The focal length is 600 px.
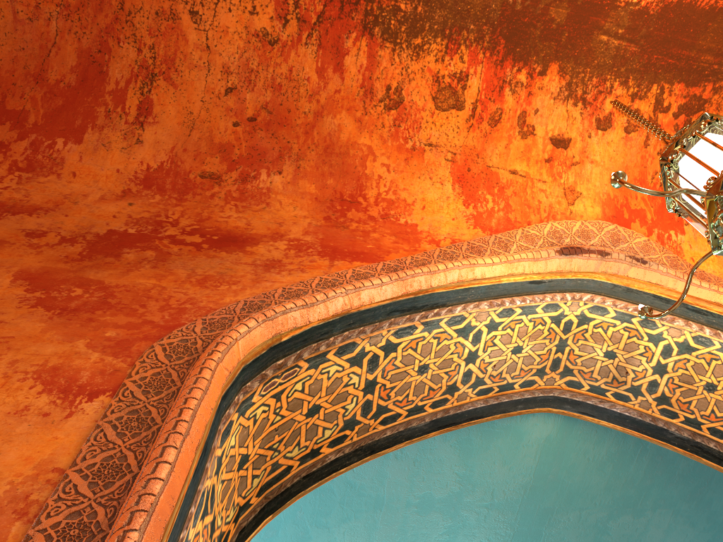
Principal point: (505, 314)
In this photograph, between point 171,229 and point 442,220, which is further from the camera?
point 442,220

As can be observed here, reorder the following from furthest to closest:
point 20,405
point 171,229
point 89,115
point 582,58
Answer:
point 582,58 → point 89,115 → point 171,229 → point 20,405

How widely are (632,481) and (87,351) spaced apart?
13.0ft

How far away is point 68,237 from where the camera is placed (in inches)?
108

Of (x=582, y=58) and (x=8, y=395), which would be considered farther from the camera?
(x=582, y=58)

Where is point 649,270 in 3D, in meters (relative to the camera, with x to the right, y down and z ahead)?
(0.89, -0.27, 3.76)

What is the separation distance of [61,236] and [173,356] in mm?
1142

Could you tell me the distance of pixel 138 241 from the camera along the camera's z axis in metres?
2.85

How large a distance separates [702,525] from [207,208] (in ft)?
15.5

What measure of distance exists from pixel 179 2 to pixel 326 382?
238cm

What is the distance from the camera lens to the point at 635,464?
4820 millimetres

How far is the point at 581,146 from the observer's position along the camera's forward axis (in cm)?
410

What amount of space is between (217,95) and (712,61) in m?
3.14

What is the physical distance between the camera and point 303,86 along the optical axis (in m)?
3.65

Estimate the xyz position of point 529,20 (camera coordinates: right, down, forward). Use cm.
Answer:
(11, -182, 373)

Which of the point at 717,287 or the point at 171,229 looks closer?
the point at 171,229

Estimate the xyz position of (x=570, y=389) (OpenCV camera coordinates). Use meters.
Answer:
(0.46, 0.53, 4.21)

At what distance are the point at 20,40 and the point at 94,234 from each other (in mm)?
1422

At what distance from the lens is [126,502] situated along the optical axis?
1.57m

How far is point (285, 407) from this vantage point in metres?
2.75

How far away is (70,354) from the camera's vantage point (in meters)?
2.09

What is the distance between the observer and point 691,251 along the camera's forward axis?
13.4 ft

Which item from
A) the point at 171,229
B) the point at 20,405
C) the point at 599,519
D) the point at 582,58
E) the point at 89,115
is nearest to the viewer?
the point at 20,405
